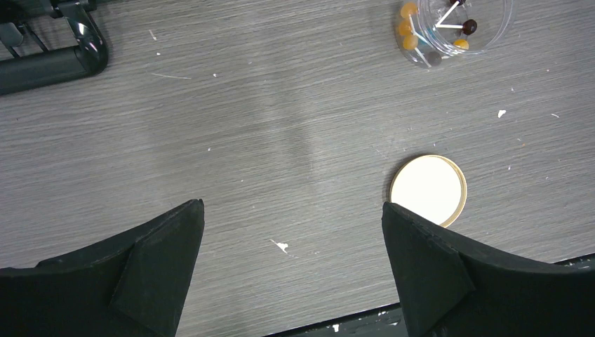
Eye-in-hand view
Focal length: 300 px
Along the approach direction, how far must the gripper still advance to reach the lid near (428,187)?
Roughly 11.5 centimeters ahead of the tips.
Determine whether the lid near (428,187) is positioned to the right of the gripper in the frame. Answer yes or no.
yes
